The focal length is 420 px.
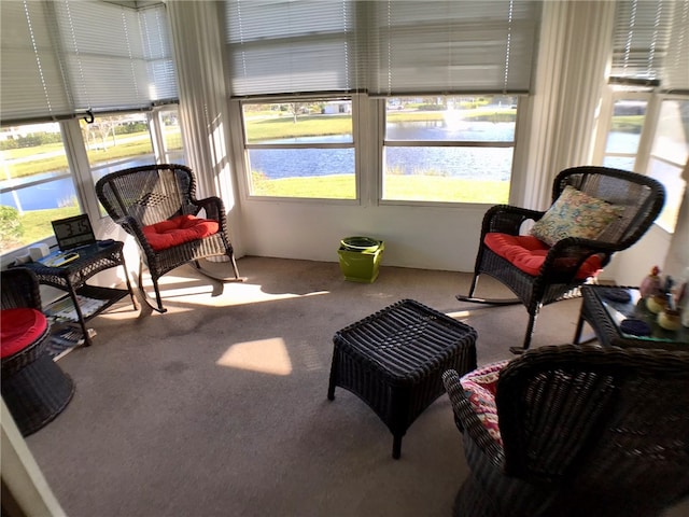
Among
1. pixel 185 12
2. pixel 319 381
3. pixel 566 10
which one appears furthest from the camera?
pixel 185 12

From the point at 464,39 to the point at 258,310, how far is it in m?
2.41

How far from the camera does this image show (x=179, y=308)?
3072 mm

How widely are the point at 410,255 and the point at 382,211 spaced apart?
45 cm

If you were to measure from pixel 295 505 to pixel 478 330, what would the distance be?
159 centimetres

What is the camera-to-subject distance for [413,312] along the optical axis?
2.11m

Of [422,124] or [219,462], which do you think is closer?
[219,462]

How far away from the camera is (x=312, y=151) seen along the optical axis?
3586 millimetres

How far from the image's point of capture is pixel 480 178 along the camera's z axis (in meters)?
3.38

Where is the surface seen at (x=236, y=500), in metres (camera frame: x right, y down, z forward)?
(-0.41, 0.92, 1.59)

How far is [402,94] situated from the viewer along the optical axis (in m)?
3.17

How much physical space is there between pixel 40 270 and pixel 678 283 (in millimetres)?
3439

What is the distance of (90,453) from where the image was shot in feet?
6.01

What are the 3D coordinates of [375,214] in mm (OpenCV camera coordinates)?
(263, -374, 3598)

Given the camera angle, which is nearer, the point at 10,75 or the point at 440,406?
the point at 440,406

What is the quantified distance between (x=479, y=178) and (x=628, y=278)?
51.1 inches

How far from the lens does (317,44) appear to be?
3.24m

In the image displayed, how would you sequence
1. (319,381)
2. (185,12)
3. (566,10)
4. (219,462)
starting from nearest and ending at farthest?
1. (219,462)
2. (319,381)
3. (566,10)
4. (185,12)

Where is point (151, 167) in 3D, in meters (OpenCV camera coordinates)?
(-1.55, -0.73, 3.36)

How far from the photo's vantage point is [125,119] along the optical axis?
3422 millimetres

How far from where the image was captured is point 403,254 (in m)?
3.64

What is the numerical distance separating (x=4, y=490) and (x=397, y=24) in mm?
3288

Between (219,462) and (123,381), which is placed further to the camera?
(123,381)
